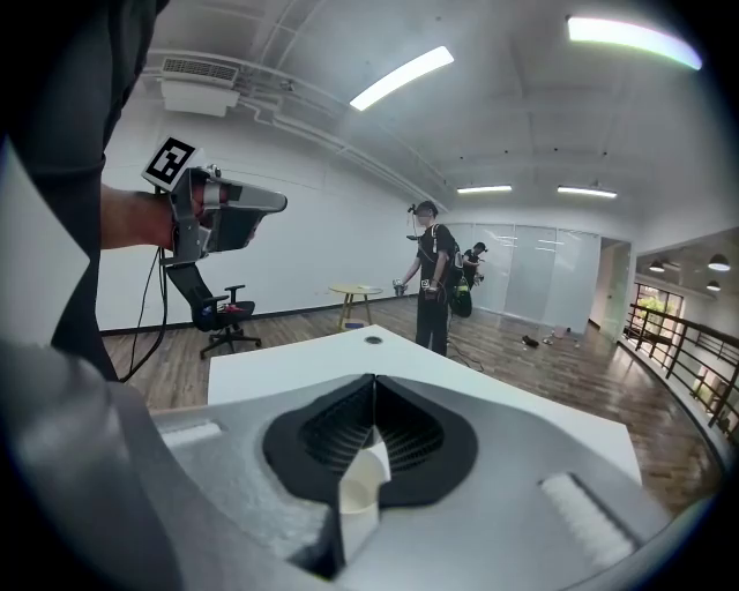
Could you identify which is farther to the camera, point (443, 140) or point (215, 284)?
point (443, 140)

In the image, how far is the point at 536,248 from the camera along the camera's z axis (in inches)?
120.53

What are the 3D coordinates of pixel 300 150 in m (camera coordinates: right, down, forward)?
(-1.119, -2.151, 2.064)

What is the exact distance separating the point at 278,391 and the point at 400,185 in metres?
3.768

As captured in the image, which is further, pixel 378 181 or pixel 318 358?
pixel 378 181

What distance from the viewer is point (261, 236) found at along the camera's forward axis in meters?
2.050

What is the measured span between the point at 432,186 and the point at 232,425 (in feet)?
16.979

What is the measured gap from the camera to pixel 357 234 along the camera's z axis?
312.2 centimetres

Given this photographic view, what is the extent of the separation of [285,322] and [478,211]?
4936mm

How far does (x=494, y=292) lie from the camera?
12.567 ft

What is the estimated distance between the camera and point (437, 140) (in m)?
2.614

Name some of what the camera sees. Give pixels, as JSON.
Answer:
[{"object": "cup", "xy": [360, 486]}]

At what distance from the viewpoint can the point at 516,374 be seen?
1468 mm

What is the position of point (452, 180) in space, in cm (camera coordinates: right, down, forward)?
(197.5, -296.4, 387.8)

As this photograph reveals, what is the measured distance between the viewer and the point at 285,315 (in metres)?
2.528

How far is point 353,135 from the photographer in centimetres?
233.4

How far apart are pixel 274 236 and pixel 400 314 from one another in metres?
2.407

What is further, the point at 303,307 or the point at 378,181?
the point at 378,181
